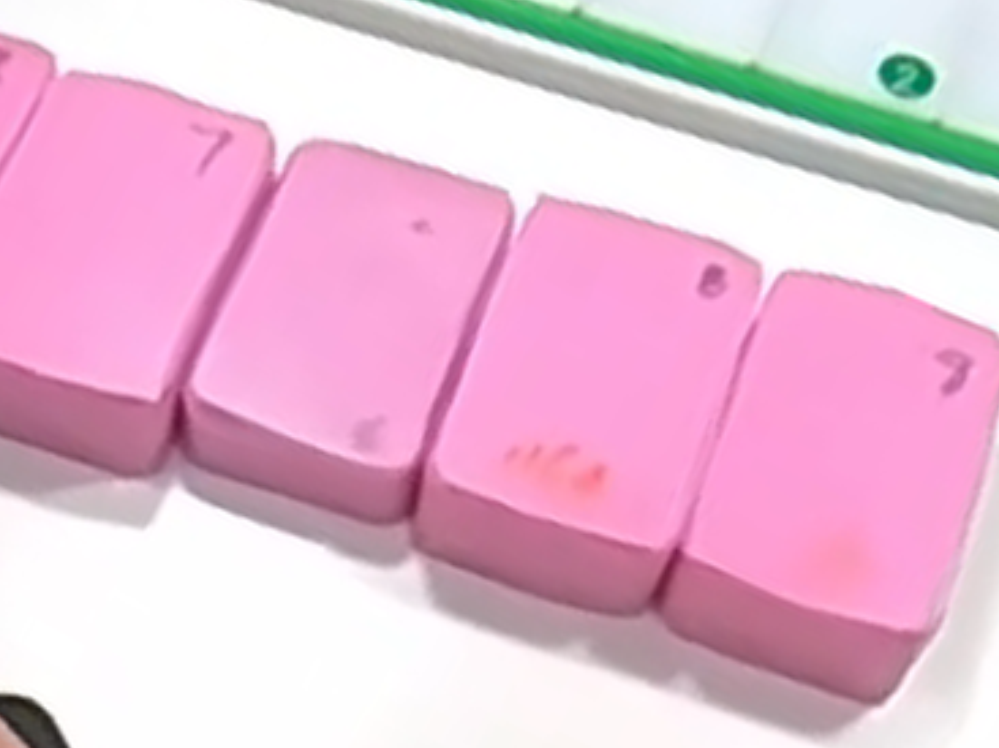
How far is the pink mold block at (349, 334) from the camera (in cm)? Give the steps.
Endpoints: (410, 160), (286, 497)
Real size ~ 6.6 cm
Size in the image = sqrt((410 - 286)**2 + (497 - 160)**2) = 359 px
Focal length ~ 2190 px
Distance from the camera = focal length * real size / size in the image = 2190 * 6.6 / 359 = 40.3 cm
